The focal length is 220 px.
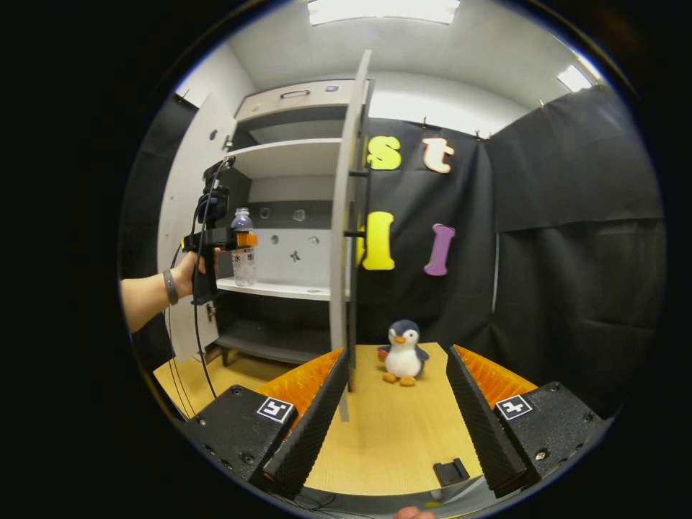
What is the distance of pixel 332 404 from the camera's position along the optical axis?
99 mm

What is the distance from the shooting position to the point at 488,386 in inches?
2.93

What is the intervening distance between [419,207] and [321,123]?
644 mm

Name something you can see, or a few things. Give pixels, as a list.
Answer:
- pale shelf (275, 288)

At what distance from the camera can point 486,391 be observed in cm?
7.0

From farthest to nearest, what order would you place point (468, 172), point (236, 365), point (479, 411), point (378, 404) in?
point (468, 172) → point (236, 365) → point (378, 404) → point (479, 411)

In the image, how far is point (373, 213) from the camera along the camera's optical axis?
0.98 meters

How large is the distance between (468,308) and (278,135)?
129.9 centimetres

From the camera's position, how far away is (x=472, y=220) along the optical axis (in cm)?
97.5

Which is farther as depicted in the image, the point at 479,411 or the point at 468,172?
the point at 468,172

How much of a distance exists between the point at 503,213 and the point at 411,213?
0.52 m

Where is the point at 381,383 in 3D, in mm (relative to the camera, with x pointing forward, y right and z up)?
(542, 87, -417)

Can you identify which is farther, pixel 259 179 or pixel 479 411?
pixel 259 179

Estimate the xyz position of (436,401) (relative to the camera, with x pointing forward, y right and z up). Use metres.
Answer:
(0.415, 0.216, -0.426)

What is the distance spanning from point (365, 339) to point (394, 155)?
3.505ft

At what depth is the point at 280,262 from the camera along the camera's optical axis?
795 millimetres

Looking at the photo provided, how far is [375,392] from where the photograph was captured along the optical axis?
495 millimetres

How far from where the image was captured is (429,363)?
2.163ft
